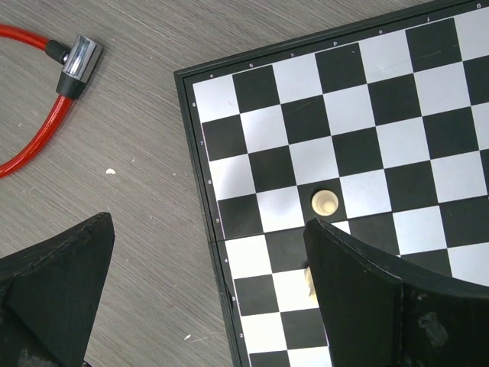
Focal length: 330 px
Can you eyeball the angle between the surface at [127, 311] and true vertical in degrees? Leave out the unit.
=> 90
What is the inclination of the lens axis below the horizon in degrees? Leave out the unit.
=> 84
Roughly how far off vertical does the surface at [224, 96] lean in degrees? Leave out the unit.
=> 89
